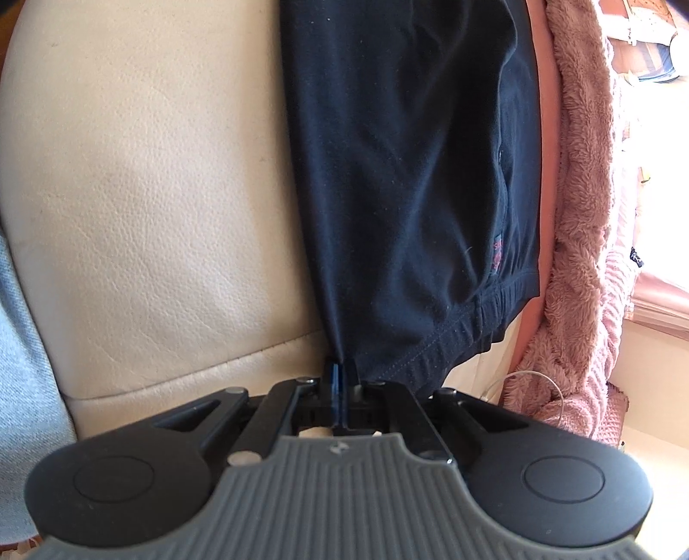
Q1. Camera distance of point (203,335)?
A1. 120 millimeters

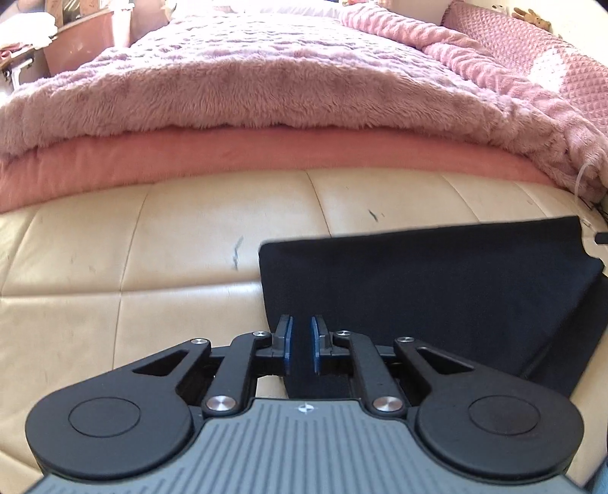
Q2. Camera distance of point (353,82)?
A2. 348 millimeters

